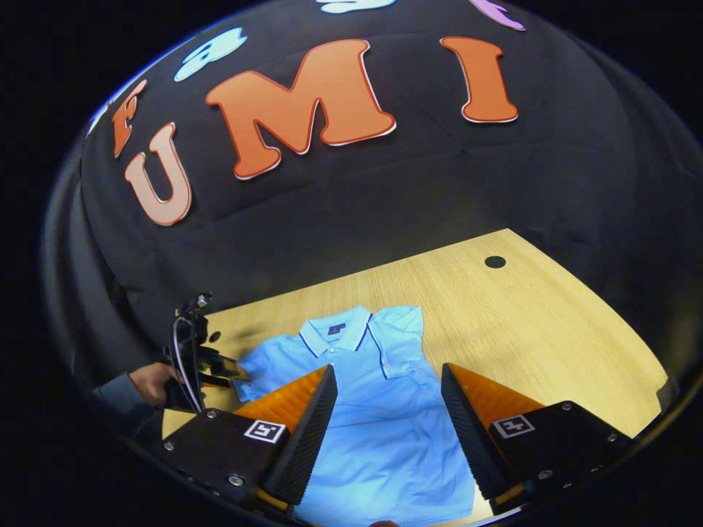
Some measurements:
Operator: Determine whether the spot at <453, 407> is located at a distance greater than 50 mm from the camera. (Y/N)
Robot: Y.
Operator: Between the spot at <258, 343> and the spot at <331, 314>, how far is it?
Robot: About 208 mm.
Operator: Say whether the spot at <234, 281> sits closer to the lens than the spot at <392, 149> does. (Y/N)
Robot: N.
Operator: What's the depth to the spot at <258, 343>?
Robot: About 521 mm.
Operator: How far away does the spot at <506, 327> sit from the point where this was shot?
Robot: About 333 mm.
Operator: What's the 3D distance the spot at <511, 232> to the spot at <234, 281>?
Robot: About 838 mm.
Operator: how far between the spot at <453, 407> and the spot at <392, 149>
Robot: About 482 mm.
